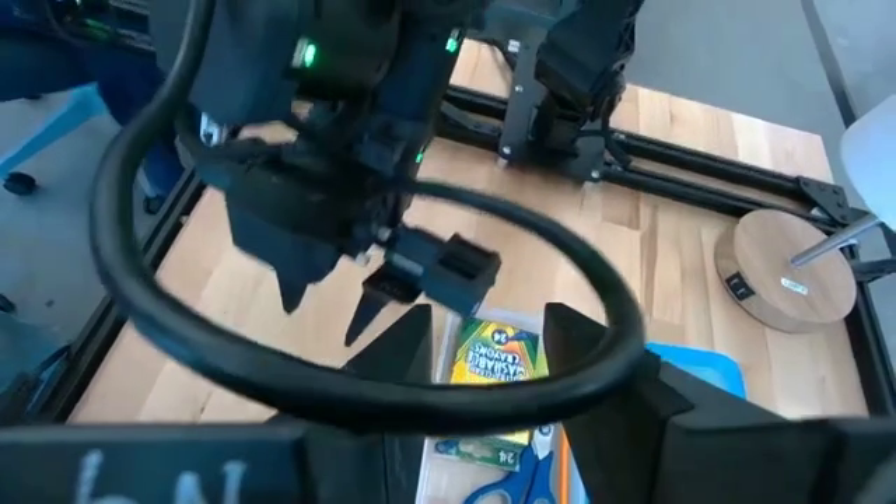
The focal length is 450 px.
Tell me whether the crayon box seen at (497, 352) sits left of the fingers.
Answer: No.
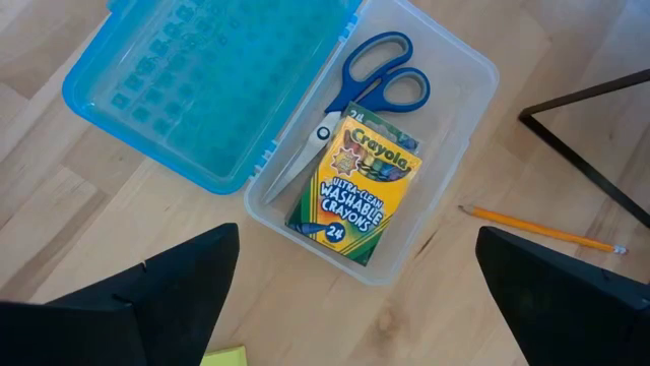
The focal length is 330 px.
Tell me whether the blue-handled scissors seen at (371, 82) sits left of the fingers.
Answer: No.
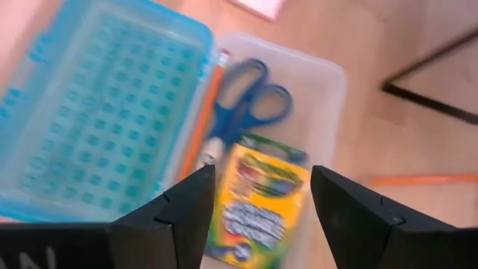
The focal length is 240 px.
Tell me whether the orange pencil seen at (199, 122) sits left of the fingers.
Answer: Yes.
